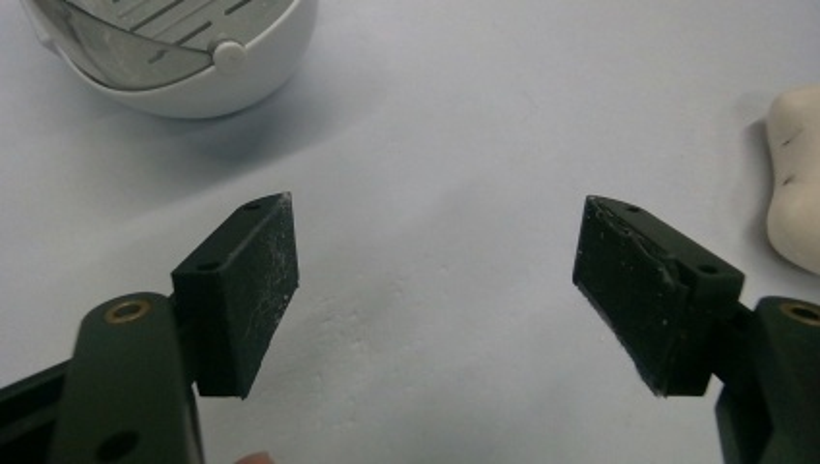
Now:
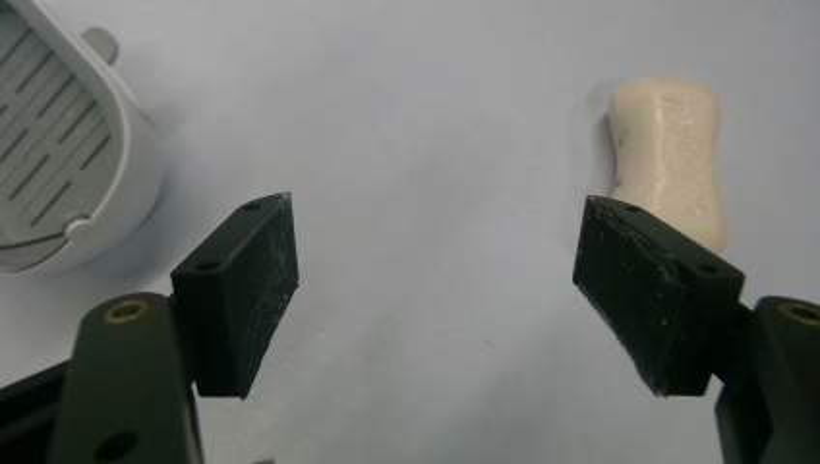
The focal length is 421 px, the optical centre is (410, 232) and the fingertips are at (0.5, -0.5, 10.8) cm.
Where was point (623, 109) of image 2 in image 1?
[794, 111]
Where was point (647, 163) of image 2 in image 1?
[816, 162]
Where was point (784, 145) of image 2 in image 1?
out of view
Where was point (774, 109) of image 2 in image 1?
out of view
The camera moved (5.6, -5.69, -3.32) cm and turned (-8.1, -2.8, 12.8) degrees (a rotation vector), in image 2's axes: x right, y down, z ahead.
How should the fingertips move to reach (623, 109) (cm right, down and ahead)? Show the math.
Match in image 1: (794, 111)
Lens distortion: small
With the camera's turn undone = (794, 111) rotated by (8.1, 2.8, -12.8) degrees = (814, -61)
Parallax in x = 814 - 623 = 191 px
Pixels from centre = 814 - 410 = 404 px
Depth = (focal length · move right - pixels from centre · move ahead) / parallax = (421 · 5.6 - 404 · (-3.32)) / 191 = (2357.6 - (-1341.28)) / 191 = 3698.88 / 191 = 19.4 cm
Right of the camera = (x - centre x) · depth / focal length = (623 - 410) · 19.4 / 421 = 9.8 cm
Down from the camera = (y - centre y) · depth / focal length = (109 - 232) · 19.4 / 421 = -5.7 cm
Offset = (right, down, depth) - fingertips = (9.8, -5.7, 19.4) - (0.5, -0.5, 10.8) = (9.3, -5.2, 8.6) cm
Between the fingers? no
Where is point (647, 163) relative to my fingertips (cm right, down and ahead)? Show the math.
Match in image 1: (816, 162)
Lens distortion: small
With the camera's turn undone = (816, 162) rotated by (8.1, 2.8, -12.8) degrees = (845, -8)
Parallax in x = 845 - 647 = 198 px
Pixels from centre = 845 - 410 = 435 px
Depth = (focal length · move right - pixels from centre · move ahead) / parallax = (421 · 5.6 - 435 · (-3.32)) / 198 = (2357.6 - (-1444.2)) / 198 = 3801.8 / 198 = 19.2 cm
Right of the camera = (x - centre x) · depth / focal length = (647 - 410) · 19.2 / 421 = 10.8 cm
Down from the camera = (y - centre y) · depth / focal length = (163 - 232) · 19.2 / 421 = -3.1 cm
Offset = (right, down, depth) - fingertips = (10.8, -3.1, 19.2) - (0.5, -0.5, 10.8) = (10.3, -2.6, 8.4) cm
Between the fingers? no
